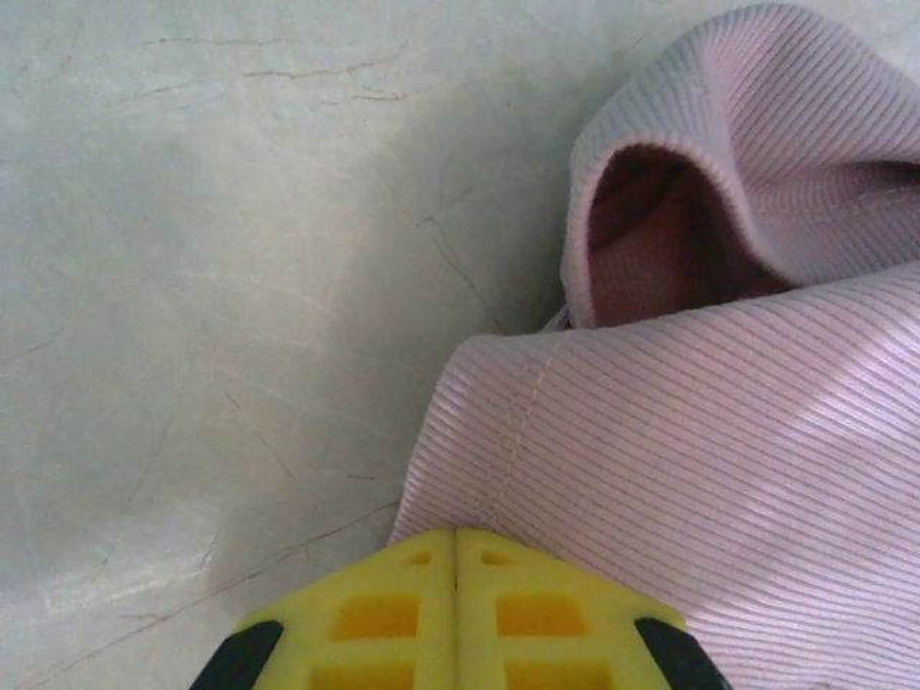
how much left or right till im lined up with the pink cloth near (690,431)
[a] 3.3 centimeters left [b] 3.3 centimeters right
[b]

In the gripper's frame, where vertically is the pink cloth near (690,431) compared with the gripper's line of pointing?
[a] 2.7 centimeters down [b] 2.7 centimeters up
[b]

